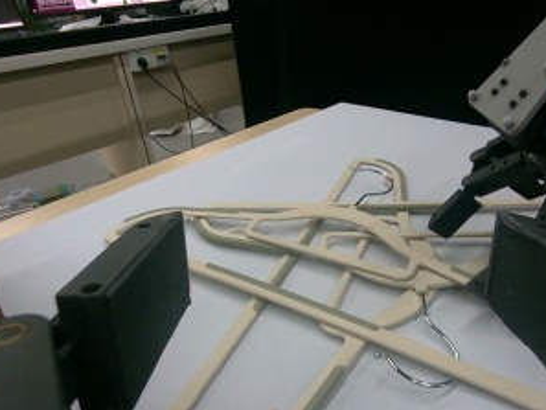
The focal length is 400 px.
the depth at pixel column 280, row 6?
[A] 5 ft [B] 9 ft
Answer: A
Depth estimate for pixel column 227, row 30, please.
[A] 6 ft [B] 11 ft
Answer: A
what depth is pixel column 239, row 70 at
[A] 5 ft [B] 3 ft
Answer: A
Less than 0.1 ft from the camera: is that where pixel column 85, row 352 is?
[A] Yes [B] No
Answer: B
